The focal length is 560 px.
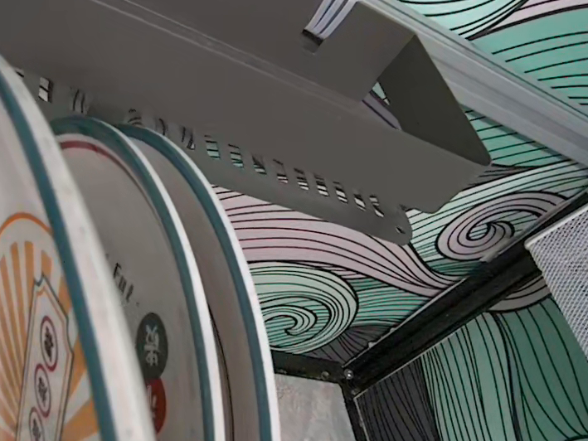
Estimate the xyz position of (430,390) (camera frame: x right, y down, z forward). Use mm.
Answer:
(154, 193, 733)

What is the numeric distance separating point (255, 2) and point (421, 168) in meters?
0.134

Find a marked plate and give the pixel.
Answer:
[153, 353]

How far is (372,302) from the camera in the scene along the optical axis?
712mm

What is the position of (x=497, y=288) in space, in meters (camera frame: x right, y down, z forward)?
(0.213, 0.072, 0.691)

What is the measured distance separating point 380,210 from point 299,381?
18.51 inches

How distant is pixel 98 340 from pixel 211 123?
0.173 meters

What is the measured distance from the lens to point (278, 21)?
0.349 metres

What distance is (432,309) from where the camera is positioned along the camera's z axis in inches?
29.09

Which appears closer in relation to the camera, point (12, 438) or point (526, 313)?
point (12, 438)

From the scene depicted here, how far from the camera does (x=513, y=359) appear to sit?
0.671 meters

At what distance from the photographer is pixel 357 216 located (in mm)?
301

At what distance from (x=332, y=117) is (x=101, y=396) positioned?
19.4 centimetres

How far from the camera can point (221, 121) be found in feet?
0.773

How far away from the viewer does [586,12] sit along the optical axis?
1.534ft

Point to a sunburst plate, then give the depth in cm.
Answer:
[28, 405], 14.7 cm

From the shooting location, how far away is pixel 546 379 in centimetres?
64.3

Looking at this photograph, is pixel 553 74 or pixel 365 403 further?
pixel 365 403
